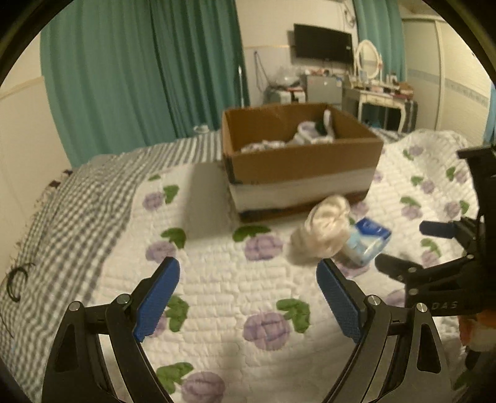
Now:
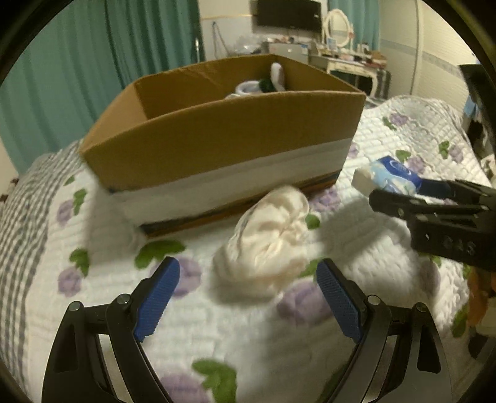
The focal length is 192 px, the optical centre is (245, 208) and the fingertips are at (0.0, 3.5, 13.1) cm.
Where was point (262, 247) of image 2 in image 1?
[324, 225]
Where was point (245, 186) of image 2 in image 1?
[313, 192]
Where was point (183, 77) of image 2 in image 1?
[261, 114]
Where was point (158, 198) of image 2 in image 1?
[265, 192]
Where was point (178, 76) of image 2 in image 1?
[257, 113]
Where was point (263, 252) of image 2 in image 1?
[325, 227]
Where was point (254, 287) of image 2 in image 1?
[319, 249]
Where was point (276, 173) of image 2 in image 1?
[330, 186]
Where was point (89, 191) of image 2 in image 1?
[182, 187]
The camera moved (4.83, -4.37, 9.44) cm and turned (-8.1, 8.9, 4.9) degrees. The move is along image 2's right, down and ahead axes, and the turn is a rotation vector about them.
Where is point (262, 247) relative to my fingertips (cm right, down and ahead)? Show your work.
In image 1: (324, 225)
Lens distortion: small
Corrected for the turn = (324, 225) rotated by (8.1, -8.9, -4.9) degrees = (291, 192)
Shift in y = 192 - 247 = -55 px
Pixels from centre = 192 - 208 = -16 px
Depth = (focal length * move down - pixels from centre * move ahead) / shift = (192 * (-4.37) - (-16) * 9.44) / (-55) = (-839.04 - (-151.04)) / (-55) = -688 / (-55) = 12.5 cm
Right of the camera = (x - centre x) * depth / focal length = (262 - 245) * 12.5 / 192 = 1.1 cm
Down from the camera = (y - centre y) * depth / focal length = (247 - 208) * 12.5 / 192 = 2.5 cm
Offset = (right, down, depth) - fingertips = (1.1, 2.5, 12.5) - (0.0, 3.5, 13.1) = (1.1, -1.0, -0.6) cm
Between the fingers? maybe
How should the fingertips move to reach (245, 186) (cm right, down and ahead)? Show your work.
In image 1: (313, 192)
Lens distortion: too large to triangulate
Estimated depth ~ 14.6 cm
Right of the camera = (x - centre x) * depth / focal length = (245 - 245) * 14.6 / 192 = 0.0 cm
Down from the camera = (y - centre y) * depth / focal length = (186 - 208) * 14.6 / 192 = -1.7 cm
Offset = (right, down, depth) - fingertips = (0.0, -1.7, 14.6) - (0.0, 3.5, 13.1) = (0.0, -5.2, 1.5) cm
Between the fingers? no
